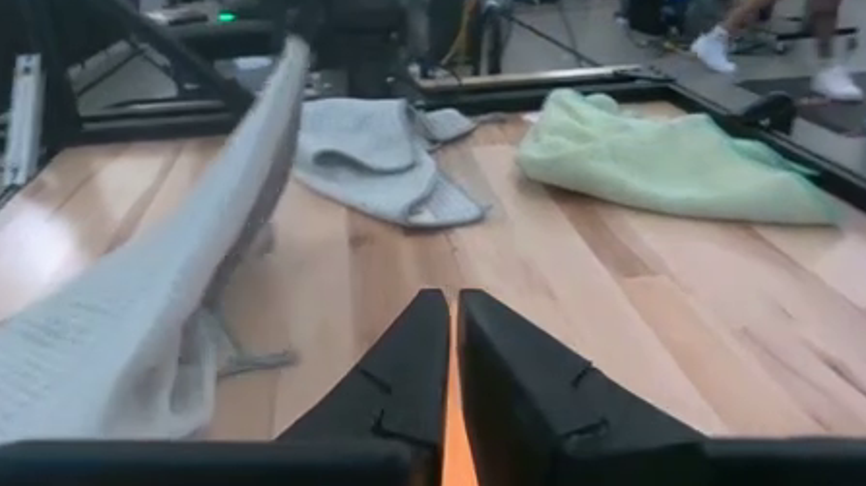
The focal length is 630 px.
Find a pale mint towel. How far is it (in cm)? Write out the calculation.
Position in the image: (669, 167)
Edges: (529, 133), (818, 190)
Size in the image = √((818 − 529)² + (190 − 133)²) = 295 px
Real size ≈ 24.4 cm
Distance = focal length × real size / size in the image = 630 × 24.4 / 295 = 52.1 cm
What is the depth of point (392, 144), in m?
0.608
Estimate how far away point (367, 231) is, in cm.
50.2
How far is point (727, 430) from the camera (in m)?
0.297
